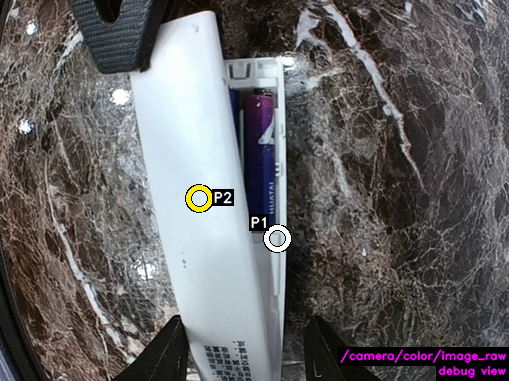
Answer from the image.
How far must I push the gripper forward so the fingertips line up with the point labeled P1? 9 millimeters
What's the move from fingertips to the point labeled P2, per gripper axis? left 13 millimeters, up 54 millimeters and forward 3 millimeters
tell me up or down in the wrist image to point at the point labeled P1 up
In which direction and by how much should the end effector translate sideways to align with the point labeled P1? right 9 millimeters
